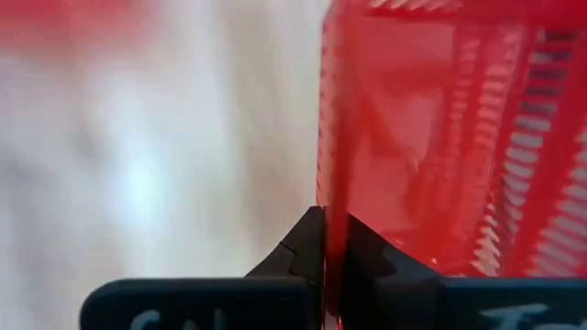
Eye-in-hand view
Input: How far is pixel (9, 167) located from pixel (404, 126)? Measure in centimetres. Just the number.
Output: 24.8
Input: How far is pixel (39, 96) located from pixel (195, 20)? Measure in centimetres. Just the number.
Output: 11.8
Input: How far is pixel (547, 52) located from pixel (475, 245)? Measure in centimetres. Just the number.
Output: 9.0
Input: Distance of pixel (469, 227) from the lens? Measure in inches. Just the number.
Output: 5.6
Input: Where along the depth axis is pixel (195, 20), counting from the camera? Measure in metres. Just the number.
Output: 0.221
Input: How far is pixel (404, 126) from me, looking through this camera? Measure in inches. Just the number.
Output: 5.2
